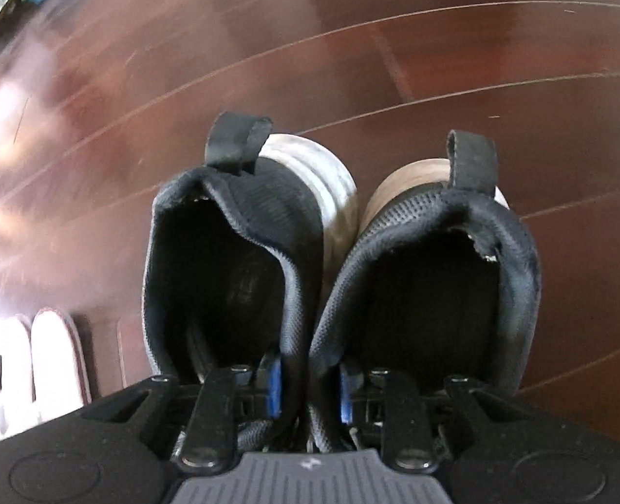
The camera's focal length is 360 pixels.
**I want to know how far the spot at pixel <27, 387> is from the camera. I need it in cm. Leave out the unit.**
27.1

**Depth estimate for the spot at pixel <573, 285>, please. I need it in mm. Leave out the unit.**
181

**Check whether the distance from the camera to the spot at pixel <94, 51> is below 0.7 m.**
Yes.

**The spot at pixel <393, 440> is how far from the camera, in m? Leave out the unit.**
0.062

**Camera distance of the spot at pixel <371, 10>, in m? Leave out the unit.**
0.269

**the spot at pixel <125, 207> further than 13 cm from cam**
Yes.

